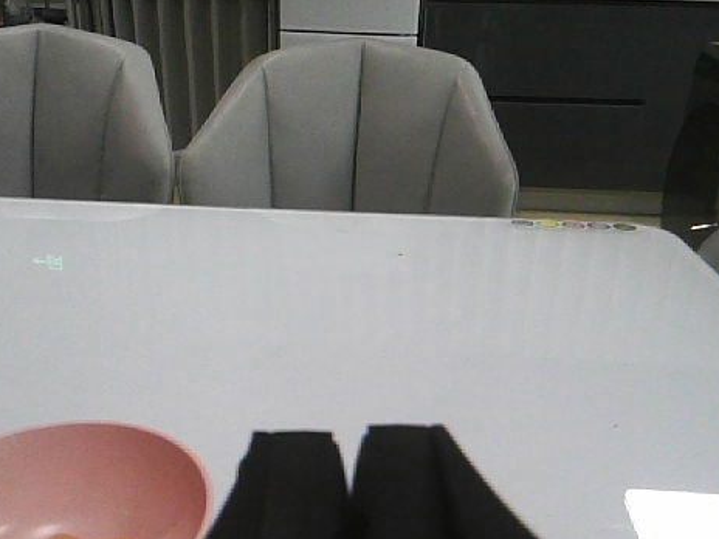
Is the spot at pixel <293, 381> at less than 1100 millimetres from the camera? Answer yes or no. yes
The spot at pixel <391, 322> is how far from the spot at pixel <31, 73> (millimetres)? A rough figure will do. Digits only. 843
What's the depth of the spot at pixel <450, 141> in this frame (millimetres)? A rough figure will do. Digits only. 1085
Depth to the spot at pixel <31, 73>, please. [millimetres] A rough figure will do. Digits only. 1169
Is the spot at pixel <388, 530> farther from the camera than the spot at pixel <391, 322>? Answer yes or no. no
